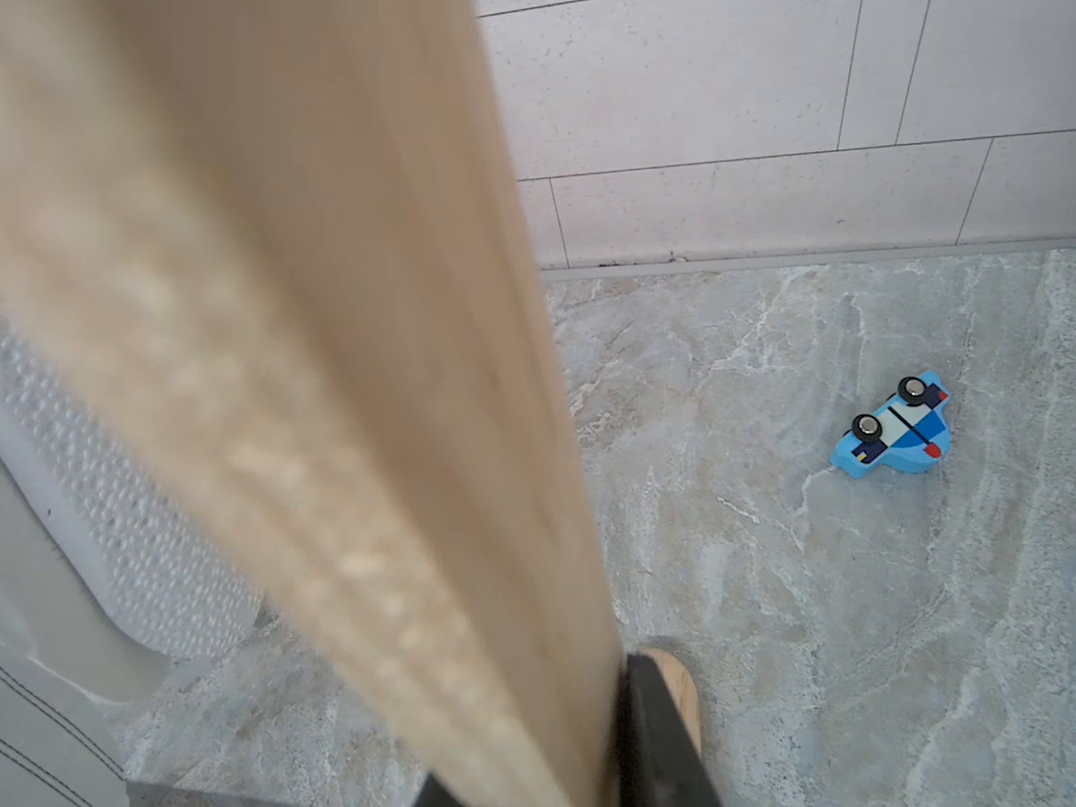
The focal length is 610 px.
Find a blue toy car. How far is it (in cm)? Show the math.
Pixel: (902, 437)
Edges: (851, 475), (948, 398)
Size in pixels = √((948 − 851)² + (475 − 398)²) = 124 px
True size ≈ 7.6 cm
Distance = focal length × true size / size in pixels = 610 × 7.6 / 124 = 37.4 cm
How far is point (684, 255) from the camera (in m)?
0.53
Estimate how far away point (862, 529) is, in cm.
35.6
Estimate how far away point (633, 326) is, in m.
0.48
